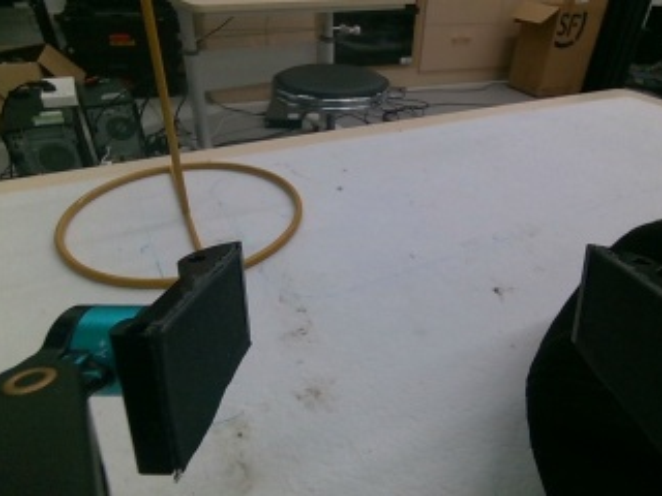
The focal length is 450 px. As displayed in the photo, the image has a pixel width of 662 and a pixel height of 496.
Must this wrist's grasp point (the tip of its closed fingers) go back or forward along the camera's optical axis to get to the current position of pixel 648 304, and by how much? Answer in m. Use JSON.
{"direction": "back", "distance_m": 0.037}

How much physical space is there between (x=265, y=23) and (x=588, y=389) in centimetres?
216.1

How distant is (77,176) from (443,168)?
30.3 cm

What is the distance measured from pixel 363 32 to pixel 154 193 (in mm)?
2651

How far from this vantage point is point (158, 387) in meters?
0.07

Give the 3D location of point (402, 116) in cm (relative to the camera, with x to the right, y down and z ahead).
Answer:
(40.0, -72.8, 245.4)

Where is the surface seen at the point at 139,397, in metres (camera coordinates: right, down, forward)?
(-0.028, 0.022, 0.068)

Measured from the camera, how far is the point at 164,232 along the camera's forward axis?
1.002 feet

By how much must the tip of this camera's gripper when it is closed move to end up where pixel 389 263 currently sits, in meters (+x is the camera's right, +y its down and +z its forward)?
(0.018, 0.003, 0.168)

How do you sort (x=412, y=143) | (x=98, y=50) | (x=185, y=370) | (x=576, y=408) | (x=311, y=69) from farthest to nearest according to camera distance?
(x=98, y=50) > (x=311, y=69) > (x=412, y=143) > (x=576, y=408) > (x=185, y=370)

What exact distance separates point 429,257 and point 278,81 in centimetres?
102.2

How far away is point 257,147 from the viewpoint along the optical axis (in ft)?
1.46

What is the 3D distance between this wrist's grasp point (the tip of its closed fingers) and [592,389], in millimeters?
76

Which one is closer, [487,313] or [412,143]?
[487,313]

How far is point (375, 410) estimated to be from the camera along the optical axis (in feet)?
0.63

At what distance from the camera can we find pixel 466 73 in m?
3.02

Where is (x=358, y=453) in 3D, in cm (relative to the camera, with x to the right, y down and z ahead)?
(1.1, 8.2, 17.7)

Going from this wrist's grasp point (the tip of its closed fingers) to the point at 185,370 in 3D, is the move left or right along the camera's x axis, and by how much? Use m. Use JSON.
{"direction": "left", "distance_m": 0.043}

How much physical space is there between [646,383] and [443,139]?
0.40 metres

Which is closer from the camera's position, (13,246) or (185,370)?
(185,370)

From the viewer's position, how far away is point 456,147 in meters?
0.43

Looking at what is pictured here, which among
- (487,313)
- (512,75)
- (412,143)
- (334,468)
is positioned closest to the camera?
(334,468)

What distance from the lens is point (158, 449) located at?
0.228ft

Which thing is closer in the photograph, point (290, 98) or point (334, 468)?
point (334, 468)

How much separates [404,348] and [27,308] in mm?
197

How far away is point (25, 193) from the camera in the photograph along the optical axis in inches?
13.77

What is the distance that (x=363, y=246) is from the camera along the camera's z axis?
29.3 cm
